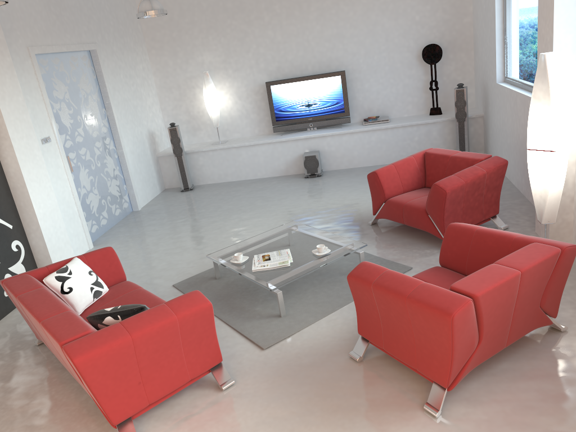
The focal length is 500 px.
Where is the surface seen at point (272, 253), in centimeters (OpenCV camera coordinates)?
(-14, 35, 466)

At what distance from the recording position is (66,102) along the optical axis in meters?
6.51

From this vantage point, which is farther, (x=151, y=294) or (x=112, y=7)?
(x=112, y=7)

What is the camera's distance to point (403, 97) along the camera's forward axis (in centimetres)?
849

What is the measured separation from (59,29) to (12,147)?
2.11 m

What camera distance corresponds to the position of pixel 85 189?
6762mm

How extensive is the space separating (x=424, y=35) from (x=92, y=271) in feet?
21.2

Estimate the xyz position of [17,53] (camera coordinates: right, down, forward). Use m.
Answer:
(-3.02, -1.81, 5.55)

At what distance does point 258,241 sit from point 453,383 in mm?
2632

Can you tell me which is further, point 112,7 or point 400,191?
point 112,7

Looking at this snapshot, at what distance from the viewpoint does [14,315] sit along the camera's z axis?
5013 millimetres

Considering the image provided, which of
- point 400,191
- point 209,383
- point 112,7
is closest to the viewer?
point 209,383

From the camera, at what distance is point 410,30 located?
811 centimetres

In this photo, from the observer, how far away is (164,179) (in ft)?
29.5

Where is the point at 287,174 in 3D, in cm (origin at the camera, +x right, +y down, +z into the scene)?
(0, -72, 863)

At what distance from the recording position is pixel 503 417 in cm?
280

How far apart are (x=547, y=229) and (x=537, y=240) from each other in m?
1.18

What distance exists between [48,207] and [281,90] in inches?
174

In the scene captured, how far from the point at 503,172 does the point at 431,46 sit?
3655 millimetres

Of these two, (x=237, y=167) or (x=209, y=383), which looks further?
(x=237, y=167)

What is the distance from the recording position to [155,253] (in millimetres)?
6040

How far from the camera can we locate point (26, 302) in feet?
11.4

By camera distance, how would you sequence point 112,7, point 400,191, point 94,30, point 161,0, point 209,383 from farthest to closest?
point 161,0 → point 112,7 → point 94,30 → point 400,191 → point 209,383
